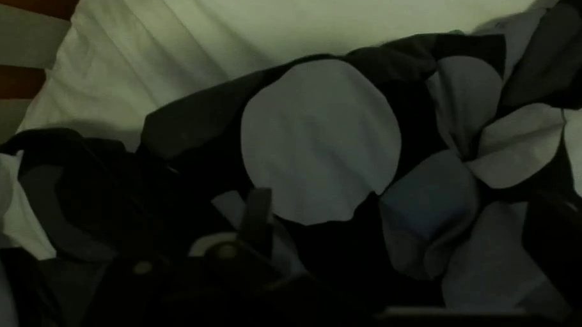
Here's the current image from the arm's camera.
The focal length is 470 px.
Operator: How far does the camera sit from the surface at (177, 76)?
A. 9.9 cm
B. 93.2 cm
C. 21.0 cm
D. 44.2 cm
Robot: D.
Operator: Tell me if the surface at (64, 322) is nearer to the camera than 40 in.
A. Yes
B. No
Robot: A.
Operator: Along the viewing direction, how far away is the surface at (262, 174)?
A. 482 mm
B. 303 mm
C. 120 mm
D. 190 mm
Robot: B.
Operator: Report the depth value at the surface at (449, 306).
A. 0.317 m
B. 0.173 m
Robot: A.
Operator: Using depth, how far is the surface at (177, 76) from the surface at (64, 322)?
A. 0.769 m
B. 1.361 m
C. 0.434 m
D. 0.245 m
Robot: D.
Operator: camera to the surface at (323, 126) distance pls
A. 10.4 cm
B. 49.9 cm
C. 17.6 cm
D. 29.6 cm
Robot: D.
